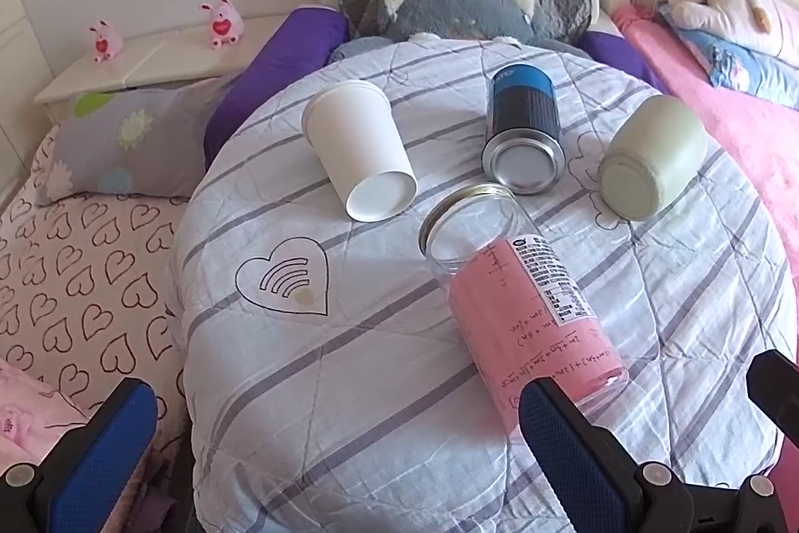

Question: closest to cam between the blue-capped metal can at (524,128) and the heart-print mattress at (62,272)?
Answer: The blue-capped metal can.

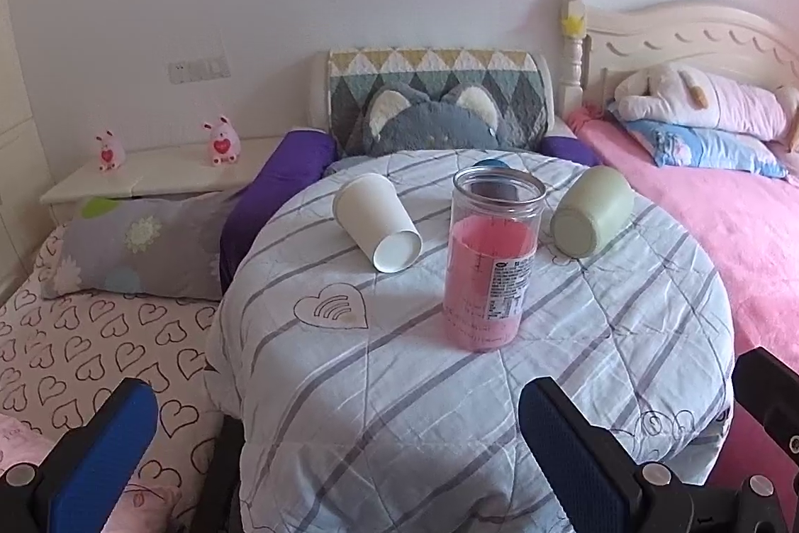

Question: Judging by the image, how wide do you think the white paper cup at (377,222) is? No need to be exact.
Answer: 6 cm.

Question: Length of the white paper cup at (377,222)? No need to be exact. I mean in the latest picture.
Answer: 11 cm.

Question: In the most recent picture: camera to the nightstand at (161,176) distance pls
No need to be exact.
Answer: 141 cm.

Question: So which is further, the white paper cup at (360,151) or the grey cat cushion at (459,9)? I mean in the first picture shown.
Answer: The grey cat cushion.

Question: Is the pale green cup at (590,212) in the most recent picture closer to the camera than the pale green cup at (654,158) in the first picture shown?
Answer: Nope.

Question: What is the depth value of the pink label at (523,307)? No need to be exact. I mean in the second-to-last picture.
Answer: 19 cm.

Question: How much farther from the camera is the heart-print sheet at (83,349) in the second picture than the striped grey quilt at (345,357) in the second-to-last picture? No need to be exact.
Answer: 73 cm.

